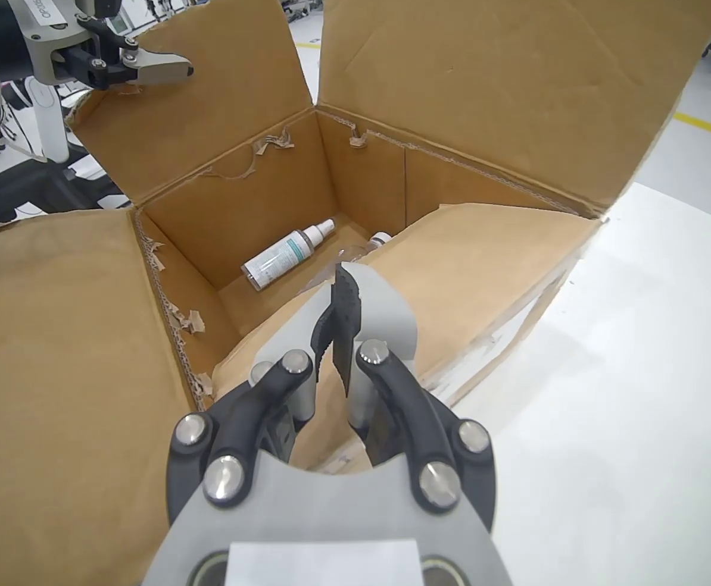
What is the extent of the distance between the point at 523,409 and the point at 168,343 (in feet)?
0.946

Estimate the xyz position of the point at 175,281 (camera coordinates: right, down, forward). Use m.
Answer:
(-0.160, -0.010, 0.243)

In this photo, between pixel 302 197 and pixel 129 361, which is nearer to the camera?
pixel 129 361

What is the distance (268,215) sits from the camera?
0.366m

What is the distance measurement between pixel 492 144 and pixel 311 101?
0.223m

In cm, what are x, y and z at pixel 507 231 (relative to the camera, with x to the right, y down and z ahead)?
(9.8, -4.0, 18.5)

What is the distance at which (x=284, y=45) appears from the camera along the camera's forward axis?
0.905 ft

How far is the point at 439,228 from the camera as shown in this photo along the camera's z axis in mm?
217

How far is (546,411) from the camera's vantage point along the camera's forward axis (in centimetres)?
25.4

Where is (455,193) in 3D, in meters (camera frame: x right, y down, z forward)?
(0.083, -0.084, 0.239)

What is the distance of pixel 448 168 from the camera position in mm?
232

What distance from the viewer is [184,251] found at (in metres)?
0.330

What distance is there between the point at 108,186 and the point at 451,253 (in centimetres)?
216.1

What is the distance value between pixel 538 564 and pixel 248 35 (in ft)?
1.682

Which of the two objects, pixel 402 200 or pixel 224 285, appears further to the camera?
pixel 224 285

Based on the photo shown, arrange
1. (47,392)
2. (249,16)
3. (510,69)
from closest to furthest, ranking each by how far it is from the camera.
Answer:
(47,392), (510,69), (249,16)

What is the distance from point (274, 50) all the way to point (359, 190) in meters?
0.171

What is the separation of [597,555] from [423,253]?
0.839ft

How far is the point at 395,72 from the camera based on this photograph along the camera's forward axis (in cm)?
23.6

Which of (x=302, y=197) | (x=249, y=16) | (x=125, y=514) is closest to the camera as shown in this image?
(x=125, y=514)

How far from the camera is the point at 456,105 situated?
212 mm

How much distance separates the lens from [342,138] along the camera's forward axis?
1.041ft
